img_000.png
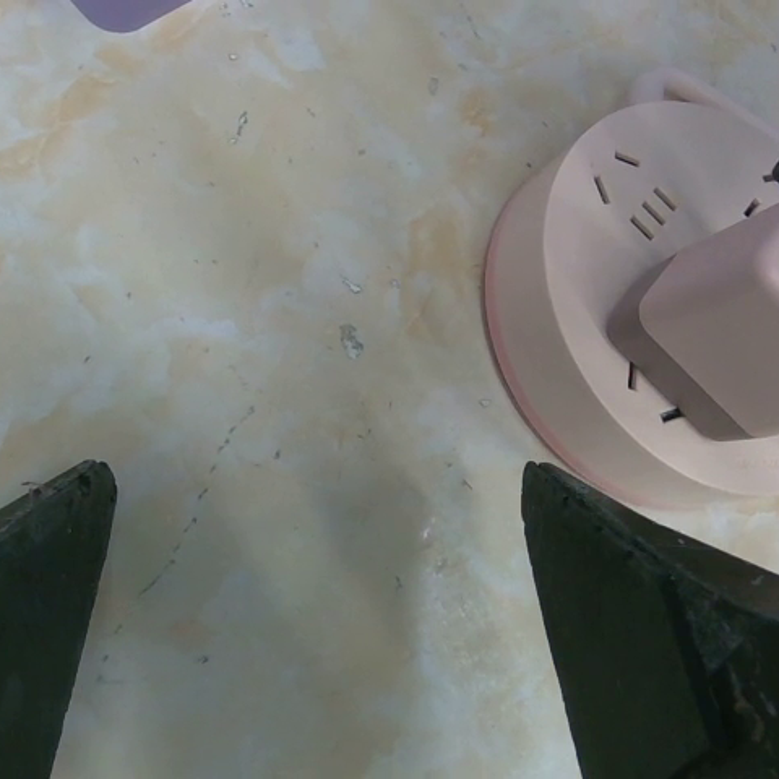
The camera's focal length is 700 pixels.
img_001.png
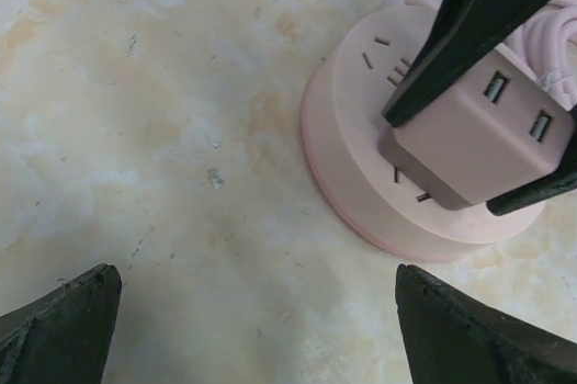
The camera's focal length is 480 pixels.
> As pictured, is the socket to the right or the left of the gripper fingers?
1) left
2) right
2) right
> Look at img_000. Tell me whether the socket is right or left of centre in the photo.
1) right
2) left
1) right
